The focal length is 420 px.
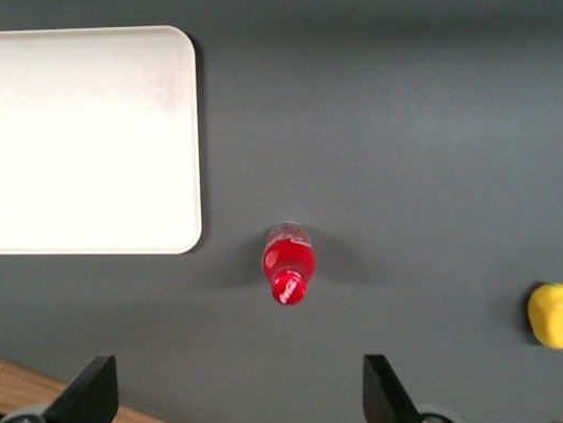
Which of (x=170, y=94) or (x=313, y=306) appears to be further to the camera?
(x=313, y=306)

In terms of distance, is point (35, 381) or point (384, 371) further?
point (35, 381)

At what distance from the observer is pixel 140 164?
502 millimetres

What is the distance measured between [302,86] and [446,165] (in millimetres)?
194

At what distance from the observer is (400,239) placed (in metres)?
0.52

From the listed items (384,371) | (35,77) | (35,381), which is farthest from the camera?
(35,381)

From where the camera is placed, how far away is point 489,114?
0.50 metres

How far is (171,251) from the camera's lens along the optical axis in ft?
1.69

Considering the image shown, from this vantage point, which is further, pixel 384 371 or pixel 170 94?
pixel 170 94

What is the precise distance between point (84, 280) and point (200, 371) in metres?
0.19

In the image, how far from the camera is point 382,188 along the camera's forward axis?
510mm

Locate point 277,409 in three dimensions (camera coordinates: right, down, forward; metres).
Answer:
(-0.005, 0.263, 0.550)

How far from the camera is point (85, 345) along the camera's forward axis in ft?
1.76

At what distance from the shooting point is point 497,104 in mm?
497

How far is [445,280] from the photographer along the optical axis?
0.53m

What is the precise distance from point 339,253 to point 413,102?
0.20 meters

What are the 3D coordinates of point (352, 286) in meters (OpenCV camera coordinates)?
(0.088, 0.094, 0.527)

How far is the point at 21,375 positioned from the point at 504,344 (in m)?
0.63

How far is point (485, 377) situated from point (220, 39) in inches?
21.08

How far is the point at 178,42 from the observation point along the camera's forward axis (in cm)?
48.2

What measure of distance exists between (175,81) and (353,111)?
0.21m

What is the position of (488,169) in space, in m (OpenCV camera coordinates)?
(0.245, -0.050, 0.508)

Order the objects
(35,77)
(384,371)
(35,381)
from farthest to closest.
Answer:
1. (35,381)
2. (35,77)
3. (384,371)
